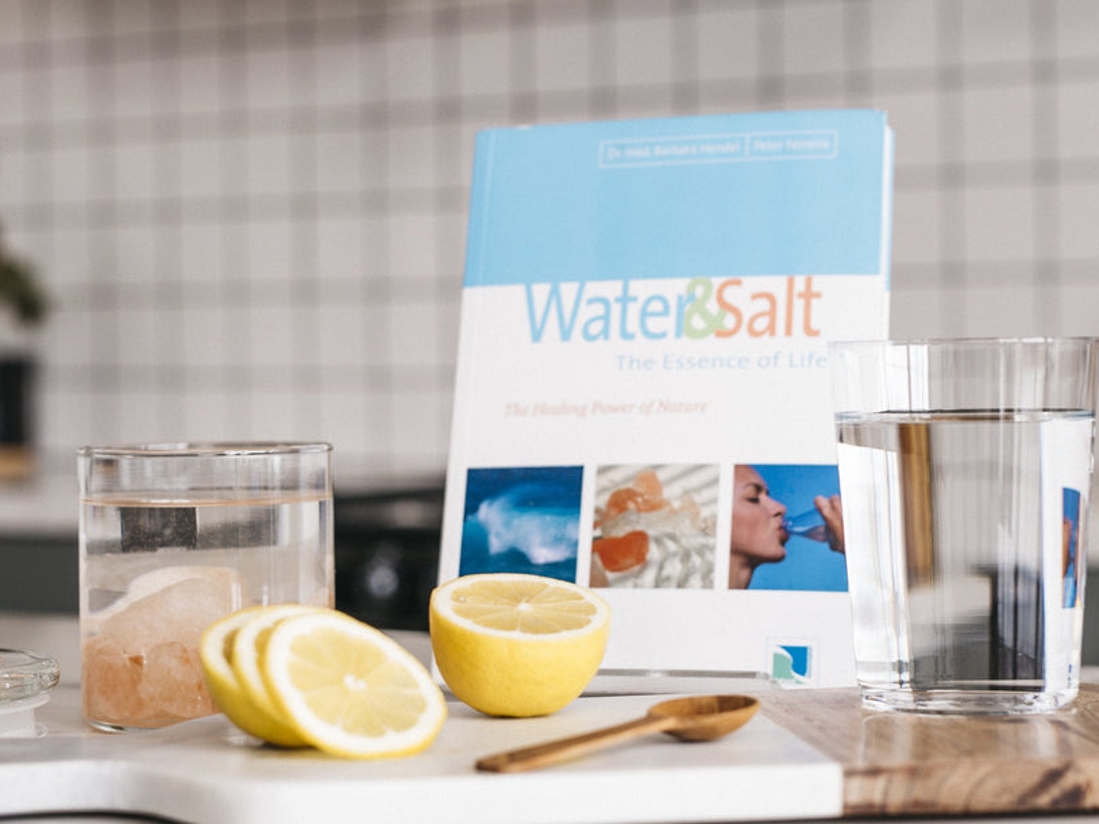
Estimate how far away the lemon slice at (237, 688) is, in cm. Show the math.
Opposite edges: (275, 604), (275, 745)
Real size across the view ≈ 5.1 cm
Size in the image = 745 - 604 = 141 px
Focal length ≈ 2010 px
Depth = focal length · real size / size in the image = 2010 · 5.1 / 141 = 72.7 cm
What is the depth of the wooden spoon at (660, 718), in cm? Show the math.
Opposite edges: (481, 757), (756, 712)
Real size across the view ≈ 10.2 cm
Size in the image = √((756 - 481)² + (757 - 712)²) = 279 px
Depth = focal length · real size / size in the image = 2010 · 10.2 / 279 = 73.5 cm
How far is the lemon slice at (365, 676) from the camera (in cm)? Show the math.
Opposite edges: (266, 684), (437, 686)
Real size across the view ≈ 6.2 cm
Size in the image = √((437 - 266)² + (686 - 684)²) = 171 px
Depth = focal length · real size / size in the image = 2010 · 6.2 / 171 = 72.9 cm
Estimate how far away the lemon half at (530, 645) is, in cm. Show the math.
Opposite edges: (431, 642), (607, 642)
Real size across the view ≈ 7.0 cm
Size in the image = 607 - 431 = 176 px
Depth = focal length · real size / size in the image = 2010 · 7.0 / 176 = 79.9 cm
